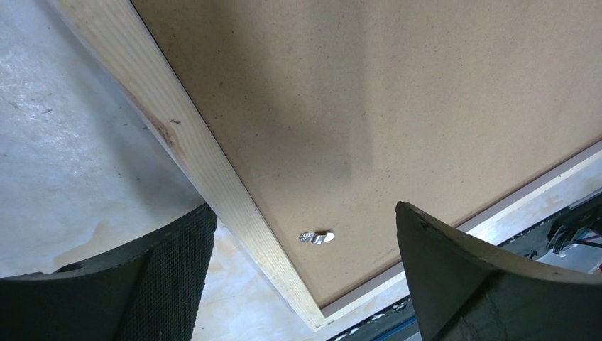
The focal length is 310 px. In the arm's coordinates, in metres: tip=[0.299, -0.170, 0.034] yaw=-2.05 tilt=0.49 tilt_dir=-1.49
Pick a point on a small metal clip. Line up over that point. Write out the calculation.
Small metal clip: pixel (310, 237)
Where the gripper would land: (290, 187)
Gap right in the image ≈ 0.014 m
Gap up in the image ≈ -0.048 m
Image right, in the arm's axes = (cos(yaw), sin(yaw)) = (cos(-2.05), sin(-2.05)) = (-0.461, -0.887)
Image up, in the arm's axes = (-sin(yaw), cos(yaw)) = (0.887, -0.461)
Move = gap right × image right + gap up × image up = 0.014 × (-0.461, -0.887) + (-0.048) × (0.887, -0.461) = (-0.049, 0.010) m
Goal = tip + move = (0.299, -0.170) + (-0.049, 0.010) = (0.250, -0.160) m
Distance to move = √((-0.049)² + 0.010²) = 0.050 m
Lined up before moving (within 0.02 m)? 0.050 ≥ 0.02, so no
